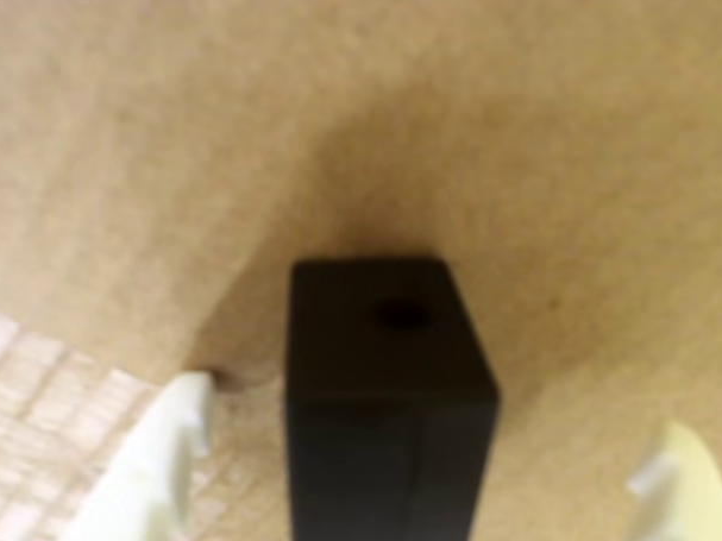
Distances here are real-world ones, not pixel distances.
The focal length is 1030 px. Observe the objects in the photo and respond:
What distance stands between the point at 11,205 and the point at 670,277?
0.051 metres

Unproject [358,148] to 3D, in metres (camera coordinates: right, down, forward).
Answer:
(0.000, -0.009, 0.071)

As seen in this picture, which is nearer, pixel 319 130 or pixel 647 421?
pixel 319 130

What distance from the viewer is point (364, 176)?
7.2 centimetres

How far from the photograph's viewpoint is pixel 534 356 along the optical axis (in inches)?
3.38

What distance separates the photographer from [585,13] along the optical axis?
0.220 ft

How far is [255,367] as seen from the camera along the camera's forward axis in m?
0.084

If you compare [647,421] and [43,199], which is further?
[647,421]

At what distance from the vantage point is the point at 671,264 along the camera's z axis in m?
0.081

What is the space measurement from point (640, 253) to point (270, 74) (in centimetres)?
3.3

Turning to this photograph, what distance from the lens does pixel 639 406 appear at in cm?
9.2

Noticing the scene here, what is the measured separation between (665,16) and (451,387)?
1.15 inches

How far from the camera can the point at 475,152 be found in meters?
0.072

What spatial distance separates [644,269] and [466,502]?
0.083 ft

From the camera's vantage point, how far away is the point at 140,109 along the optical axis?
68 mm

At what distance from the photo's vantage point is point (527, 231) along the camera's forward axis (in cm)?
7.7

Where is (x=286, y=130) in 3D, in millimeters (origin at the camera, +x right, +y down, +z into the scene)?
(-5, -10, 69)

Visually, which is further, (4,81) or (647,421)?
(647,421)

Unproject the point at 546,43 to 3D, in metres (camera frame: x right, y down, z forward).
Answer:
(0.012, -0.015, 0.068)

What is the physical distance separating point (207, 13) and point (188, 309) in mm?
25
